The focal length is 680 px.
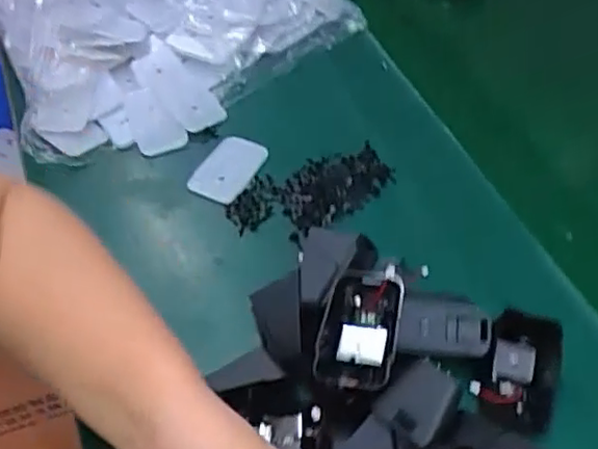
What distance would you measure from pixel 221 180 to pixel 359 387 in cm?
24.8

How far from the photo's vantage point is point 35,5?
62.9 cm

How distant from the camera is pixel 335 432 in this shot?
39.5cm

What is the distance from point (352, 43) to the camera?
2.151 ft

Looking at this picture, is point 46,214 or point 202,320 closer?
point 46,214

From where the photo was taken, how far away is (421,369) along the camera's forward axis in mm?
364

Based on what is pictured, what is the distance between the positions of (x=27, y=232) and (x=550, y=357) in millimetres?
308

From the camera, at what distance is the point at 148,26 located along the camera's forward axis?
2.161 feet

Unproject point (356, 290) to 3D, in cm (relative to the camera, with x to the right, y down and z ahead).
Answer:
(3.6, 4.1, 41.8)

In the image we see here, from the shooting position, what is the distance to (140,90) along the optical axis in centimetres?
63.4

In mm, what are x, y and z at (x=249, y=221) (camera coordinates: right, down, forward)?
(-39, -1, 535)

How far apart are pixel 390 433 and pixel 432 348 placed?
0.064m

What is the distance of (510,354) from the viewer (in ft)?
1.356

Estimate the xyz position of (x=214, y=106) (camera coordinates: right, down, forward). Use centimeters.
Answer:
(-7.6, -10.6, 62.0)

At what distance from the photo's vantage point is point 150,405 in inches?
9.87

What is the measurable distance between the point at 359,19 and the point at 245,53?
12.9cm

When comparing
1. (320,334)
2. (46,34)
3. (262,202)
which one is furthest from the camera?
(46,34)

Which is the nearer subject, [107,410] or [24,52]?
[107,410]

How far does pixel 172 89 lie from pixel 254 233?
0.184m

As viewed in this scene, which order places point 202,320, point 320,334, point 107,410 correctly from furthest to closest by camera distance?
point 202,320
point 320,334
point 107,410

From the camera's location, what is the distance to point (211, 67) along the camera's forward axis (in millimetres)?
642

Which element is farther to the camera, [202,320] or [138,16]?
[138,16]

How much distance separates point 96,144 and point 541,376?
1.336ft
